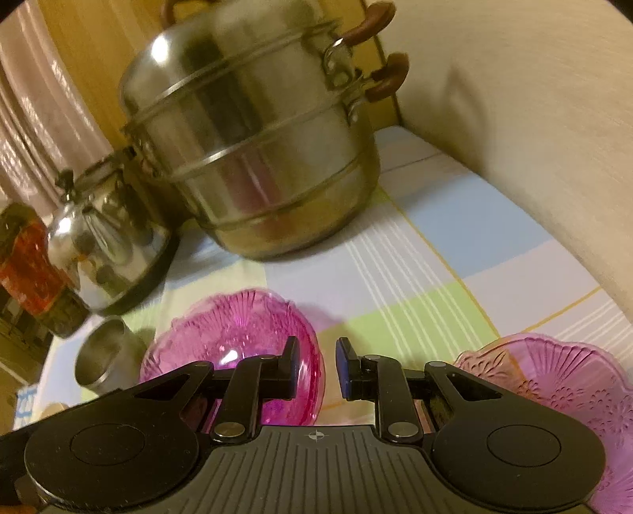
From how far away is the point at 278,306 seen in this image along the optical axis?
0.240 m

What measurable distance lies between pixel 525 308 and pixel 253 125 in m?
0.276

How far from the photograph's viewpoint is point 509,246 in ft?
0.797

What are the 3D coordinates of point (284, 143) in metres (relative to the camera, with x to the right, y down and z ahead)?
(-0.028, -0.116, 0.244)

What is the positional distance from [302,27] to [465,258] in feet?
0.854

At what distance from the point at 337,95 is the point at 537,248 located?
0.783ft

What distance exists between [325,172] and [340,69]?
0.105m

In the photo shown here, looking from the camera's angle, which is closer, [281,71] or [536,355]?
[536,355]

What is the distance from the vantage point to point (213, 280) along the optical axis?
0.378 meters

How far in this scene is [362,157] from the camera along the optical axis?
30.1 centimetres

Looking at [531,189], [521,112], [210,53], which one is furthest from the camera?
[531,189]

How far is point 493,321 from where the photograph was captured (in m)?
0.205

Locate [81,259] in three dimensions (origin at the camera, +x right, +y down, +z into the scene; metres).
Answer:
(-0.361, -0.022, 0.352)

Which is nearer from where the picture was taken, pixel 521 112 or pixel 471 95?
pixel 521 112

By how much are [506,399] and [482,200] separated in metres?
0.299

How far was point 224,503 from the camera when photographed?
3.6cm

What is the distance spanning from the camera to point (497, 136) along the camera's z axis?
0.872 feet

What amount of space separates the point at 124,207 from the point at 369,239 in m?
0.364

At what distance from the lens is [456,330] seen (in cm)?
21.4

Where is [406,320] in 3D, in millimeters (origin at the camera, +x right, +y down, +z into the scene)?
(76, 39, 239)

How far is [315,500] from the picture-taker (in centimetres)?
3.9

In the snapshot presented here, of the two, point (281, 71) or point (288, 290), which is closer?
point (281, 71)

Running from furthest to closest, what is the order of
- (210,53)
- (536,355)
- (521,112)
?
1. (521,112)
2. (210,53)
3. (536,355)
